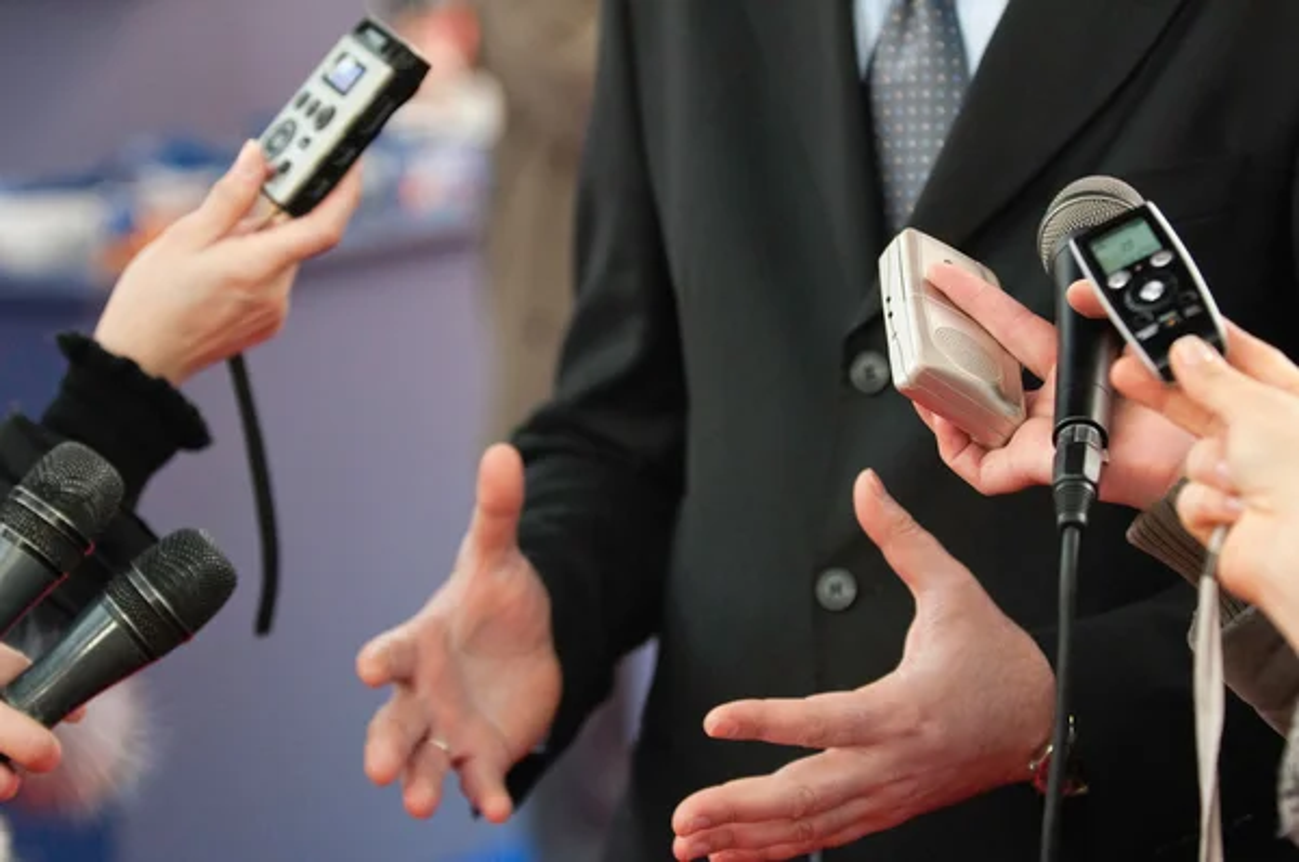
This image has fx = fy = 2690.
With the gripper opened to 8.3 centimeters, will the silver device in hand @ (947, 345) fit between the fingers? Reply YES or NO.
YES

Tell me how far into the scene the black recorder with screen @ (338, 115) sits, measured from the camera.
147 centimeters

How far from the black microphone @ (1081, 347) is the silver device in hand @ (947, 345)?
8 centimeters

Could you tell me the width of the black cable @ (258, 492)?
1 centimeter

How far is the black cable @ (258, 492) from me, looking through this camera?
154 centimeters

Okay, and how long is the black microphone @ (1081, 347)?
15 centimeters

